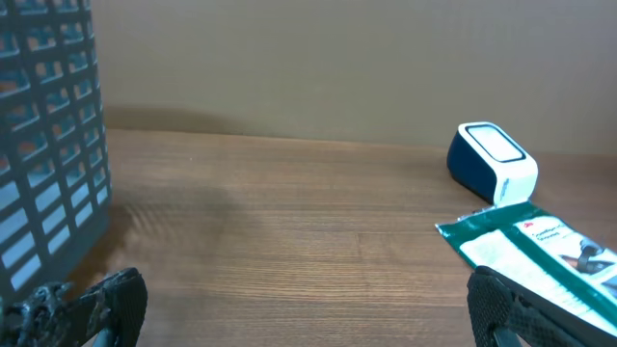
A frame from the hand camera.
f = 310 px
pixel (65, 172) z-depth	26.3 cm.
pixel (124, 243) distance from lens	34.2 cm.
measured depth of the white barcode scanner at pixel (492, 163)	44.4 cm.
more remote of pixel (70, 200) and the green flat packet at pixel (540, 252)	The green flat packet at pixel (540, 252).
